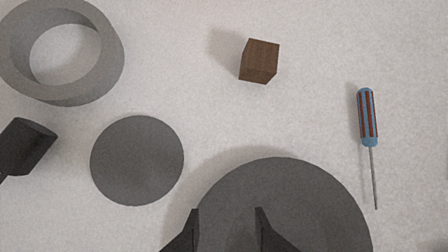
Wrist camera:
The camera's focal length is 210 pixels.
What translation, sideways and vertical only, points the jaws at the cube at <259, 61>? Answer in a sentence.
Aiming the tool tip at the cube at <259, 61> without moving forward requires 3.2cm to the right and 13.1cm up.

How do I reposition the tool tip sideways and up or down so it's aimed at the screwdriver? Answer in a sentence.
The horizontal and vertical correction to target the screwdriver is 15.8cm to the right and 6.3cm up.

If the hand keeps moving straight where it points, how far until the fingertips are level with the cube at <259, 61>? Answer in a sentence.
In the pointing direction, the distance still to close between the jaws and the cube at <259, 61> is 6.0cm.

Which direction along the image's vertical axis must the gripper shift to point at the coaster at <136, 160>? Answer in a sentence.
In the gripper's camera frame, the direction toward the coaster is up.

